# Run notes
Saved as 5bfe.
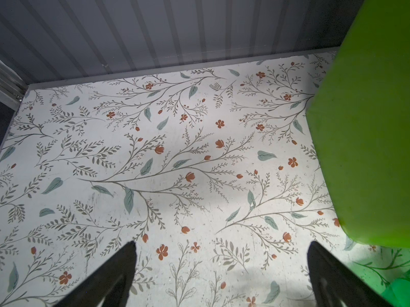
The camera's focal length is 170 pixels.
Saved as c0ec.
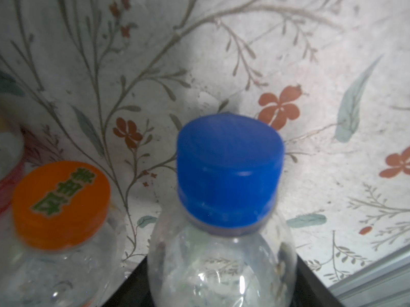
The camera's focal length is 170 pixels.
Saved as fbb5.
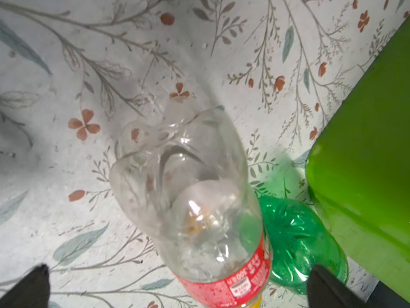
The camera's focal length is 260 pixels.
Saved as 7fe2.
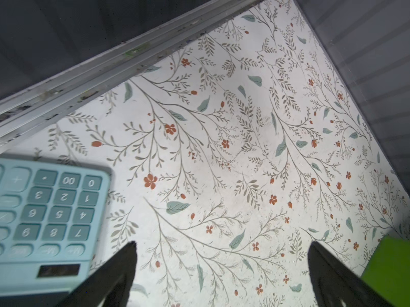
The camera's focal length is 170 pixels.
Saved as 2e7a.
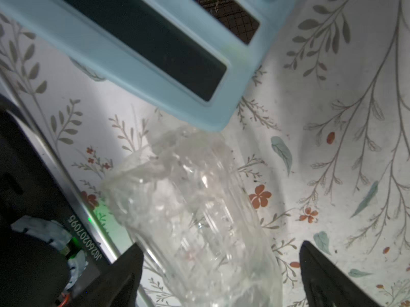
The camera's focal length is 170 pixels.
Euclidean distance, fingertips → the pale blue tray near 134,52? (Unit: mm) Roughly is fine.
approx. 96 millimetres
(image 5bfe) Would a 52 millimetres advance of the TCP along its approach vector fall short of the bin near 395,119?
yes
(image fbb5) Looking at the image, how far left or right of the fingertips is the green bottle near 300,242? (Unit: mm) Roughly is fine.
88 millimetres to the right
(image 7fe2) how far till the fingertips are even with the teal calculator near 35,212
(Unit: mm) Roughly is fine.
approx. 73 millimetres
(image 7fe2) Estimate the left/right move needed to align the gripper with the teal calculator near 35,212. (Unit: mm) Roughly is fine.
188 millimetres to the left
